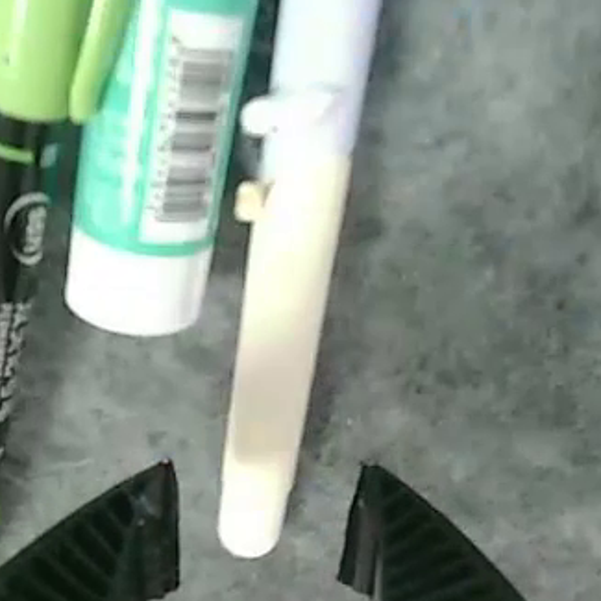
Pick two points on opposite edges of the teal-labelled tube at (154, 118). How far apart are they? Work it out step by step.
Real size ≈ 1.6 cm
Endpoints: (101, 108), (233, 133)
Size in pixels = √((233 − 101)² + (133 − 108)²) = 134 px
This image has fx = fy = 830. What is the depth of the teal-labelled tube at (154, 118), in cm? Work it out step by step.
Distance = focal length × real size / size in pixels = 830 × 1.6 / 134 = 9.9 cm
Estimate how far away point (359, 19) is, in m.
0.099
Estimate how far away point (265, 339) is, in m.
0.120
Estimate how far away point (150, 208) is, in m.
0.103
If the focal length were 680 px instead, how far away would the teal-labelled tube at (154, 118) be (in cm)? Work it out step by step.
Distance = focal length × real size / size in pixels = 680 × 1.6 / 134 = 8.1 cm
